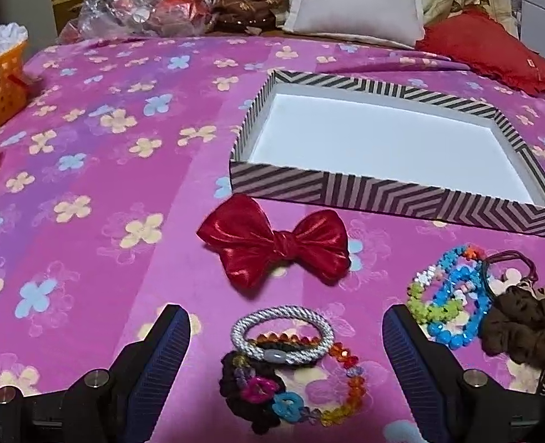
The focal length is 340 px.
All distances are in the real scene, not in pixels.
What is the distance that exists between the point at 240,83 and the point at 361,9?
59.1 cm

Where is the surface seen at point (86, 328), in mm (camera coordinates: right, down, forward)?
(-128, 73, 201)

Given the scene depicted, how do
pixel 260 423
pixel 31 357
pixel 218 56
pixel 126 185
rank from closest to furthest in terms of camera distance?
pixel 260 423
pixel 31 357
pixel 126 185
pixel 218 56

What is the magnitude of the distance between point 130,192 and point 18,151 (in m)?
0.22

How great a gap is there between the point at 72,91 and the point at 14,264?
395 mm

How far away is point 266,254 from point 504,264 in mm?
204

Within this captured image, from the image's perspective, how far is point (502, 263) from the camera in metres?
0.24

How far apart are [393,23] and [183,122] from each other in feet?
2.41

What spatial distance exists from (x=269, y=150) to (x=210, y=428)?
0.27 meters

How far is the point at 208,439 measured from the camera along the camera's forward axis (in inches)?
6.17

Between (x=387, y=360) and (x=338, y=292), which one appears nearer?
(x=387, y=360)

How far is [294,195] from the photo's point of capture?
0.28m

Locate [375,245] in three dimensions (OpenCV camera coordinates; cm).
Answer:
(8.1, 1.9, 25.9)

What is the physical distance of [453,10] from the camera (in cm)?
82.8

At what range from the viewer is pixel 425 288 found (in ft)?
0.74

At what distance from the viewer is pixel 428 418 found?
6.9cm

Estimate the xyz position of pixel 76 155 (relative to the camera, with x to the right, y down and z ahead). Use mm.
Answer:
(-232, -77, 351)

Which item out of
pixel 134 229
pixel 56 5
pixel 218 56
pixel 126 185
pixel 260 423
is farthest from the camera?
pixel 56 5

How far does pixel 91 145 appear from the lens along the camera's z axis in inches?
14.32

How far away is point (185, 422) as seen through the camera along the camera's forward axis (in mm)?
163

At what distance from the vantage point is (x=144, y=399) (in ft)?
0.24

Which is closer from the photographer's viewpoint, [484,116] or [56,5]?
[484,116]

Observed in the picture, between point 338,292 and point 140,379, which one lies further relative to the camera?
point 338,292
